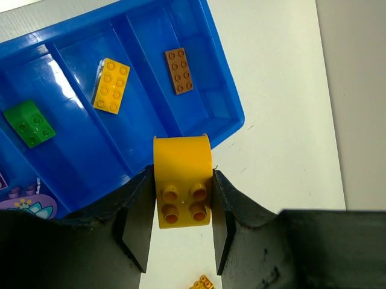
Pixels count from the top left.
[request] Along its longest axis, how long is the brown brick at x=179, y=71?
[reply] close to 63 mm
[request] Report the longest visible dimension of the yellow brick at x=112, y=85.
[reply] 61 mm, roughly.
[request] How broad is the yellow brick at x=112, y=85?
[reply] My estimate is 31 mm.
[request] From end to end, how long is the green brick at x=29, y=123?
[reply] Probably 46 mm.
